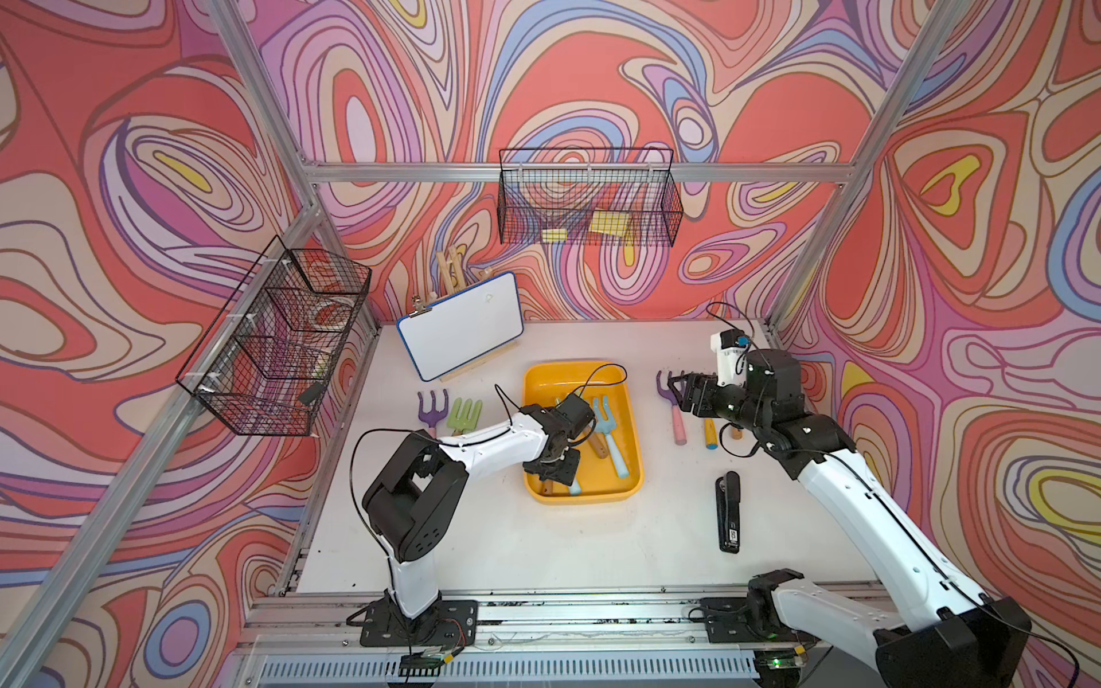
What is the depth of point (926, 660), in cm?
38.8
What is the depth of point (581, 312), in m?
1.250
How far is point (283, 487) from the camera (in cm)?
87.0
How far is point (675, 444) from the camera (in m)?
0.971
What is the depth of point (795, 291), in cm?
116.2
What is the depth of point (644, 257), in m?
1.111
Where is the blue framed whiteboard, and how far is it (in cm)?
(433, 336), 92.8 cm
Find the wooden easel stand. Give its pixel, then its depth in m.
(451, 264), 0.923 m
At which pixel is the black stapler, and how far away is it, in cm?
(728, 485), 86.6 cm
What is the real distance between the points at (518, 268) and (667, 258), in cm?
39.9
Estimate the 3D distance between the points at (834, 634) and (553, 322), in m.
0.936
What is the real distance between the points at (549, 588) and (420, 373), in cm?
55.9
